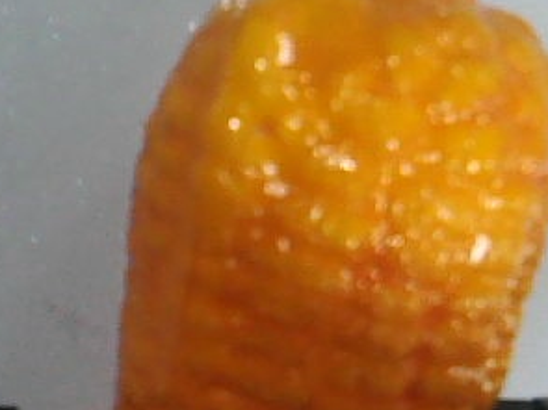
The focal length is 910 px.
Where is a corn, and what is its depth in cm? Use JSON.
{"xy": [350, 166], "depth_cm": 8.5}
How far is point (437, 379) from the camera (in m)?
0.092
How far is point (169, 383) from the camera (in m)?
0.095
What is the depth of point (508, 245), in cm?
9.0
